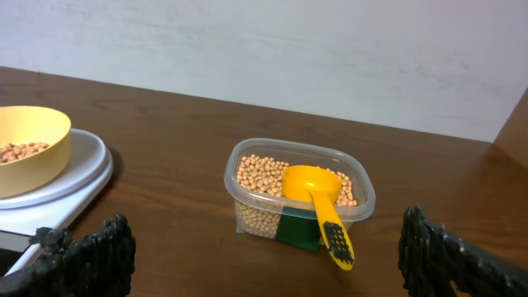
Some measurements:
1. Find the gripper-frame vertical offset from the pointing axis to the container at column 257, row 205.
You'd move 3.4 inches down.
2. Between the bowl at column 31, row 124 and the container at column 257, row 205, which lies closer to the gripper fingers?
The container sits closer.
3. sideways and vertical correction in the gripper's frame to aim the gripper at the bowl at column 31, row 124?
You'd move 10.7 inches left and 1.3 inches down.
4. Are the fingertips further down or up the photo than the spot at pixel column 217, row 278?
In the photo, the fingertips appear further up.
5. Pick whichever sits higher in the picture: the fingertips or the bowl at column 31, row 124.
In the picture, the bowl at column 31, row 124 appears higher than the fingertips.
